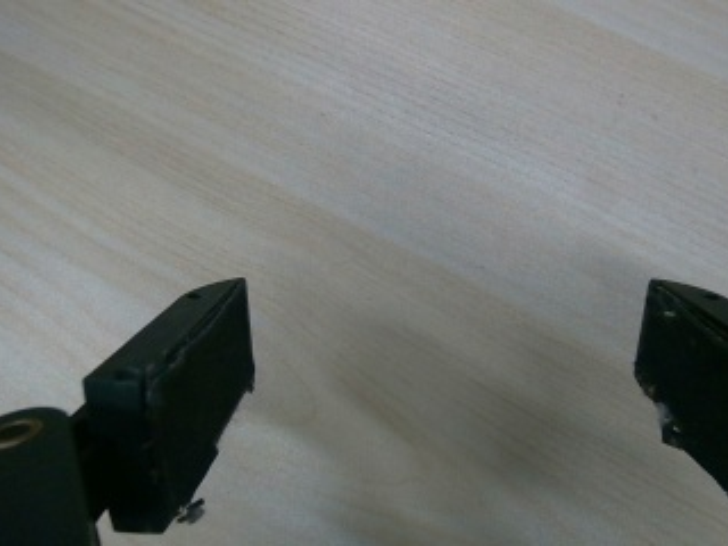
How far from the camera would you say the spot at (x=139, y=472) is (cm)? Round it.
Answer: 7 centimeters
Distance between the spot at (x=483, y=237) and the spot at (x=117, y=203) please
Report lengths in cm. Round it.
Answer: 10 centimeters
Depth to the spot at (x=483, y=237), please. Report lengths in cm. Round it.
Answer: 13 centimeters
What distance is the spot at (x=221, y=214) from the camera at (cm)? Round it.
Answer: 14 centimeters
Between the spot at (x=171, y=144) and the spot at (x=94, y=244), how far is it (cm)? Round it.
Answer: 3 centimeters
